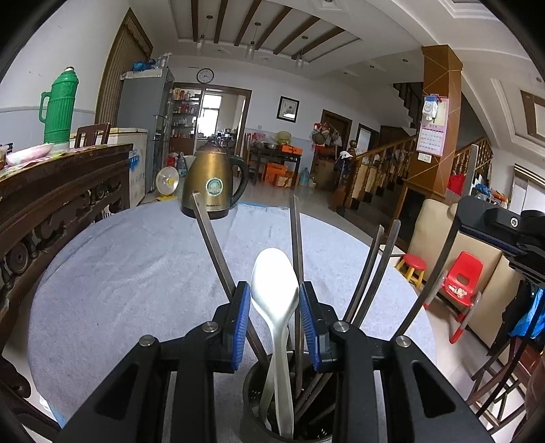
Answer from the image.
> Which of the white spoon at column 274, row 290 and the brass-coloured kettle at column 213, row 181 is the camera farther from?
The brass-coloured kettle.
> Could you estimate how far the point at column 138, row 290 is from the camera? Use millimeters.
301 mm.
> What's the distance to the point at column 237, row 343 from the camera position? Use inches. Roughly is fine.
3 in.
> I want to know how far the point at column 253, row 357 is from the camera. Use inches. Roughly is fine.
10 in.
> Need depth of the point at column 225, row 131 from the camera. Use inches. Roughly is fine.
182 in.
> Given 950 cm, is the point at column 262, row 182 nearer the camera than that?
Yes.
